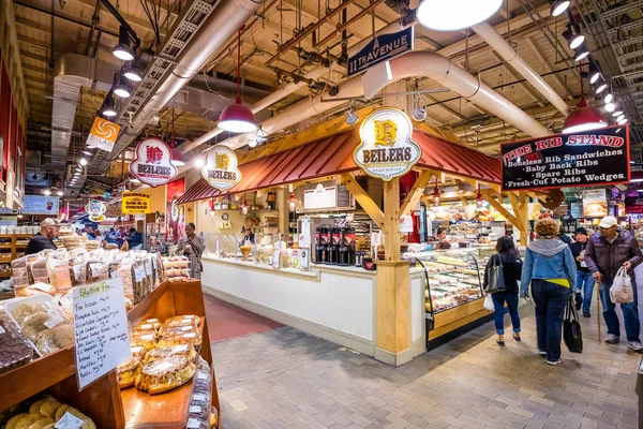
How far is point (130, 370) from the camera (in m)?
1.815
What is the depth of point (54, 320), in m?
1.199
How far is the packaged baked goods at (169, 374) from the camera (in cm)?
177.8
